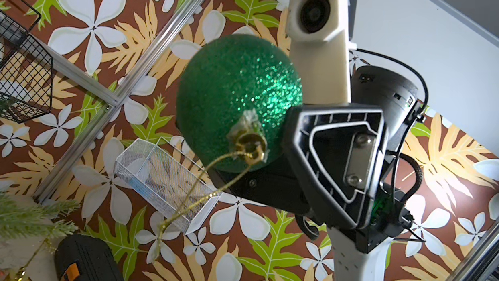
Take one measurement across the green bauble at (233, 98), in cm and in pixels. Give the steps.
Actual span ≈ 5.3 cm
Opposite edges: (176, 101), (301, 96)
Span in the image = sqrt((301 - 176)^2 + (101 - 96)^2) = 125 px
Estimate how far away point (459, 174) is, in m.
0.694
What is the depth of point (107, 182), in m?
0.878
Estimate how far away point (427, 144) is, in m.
0.715
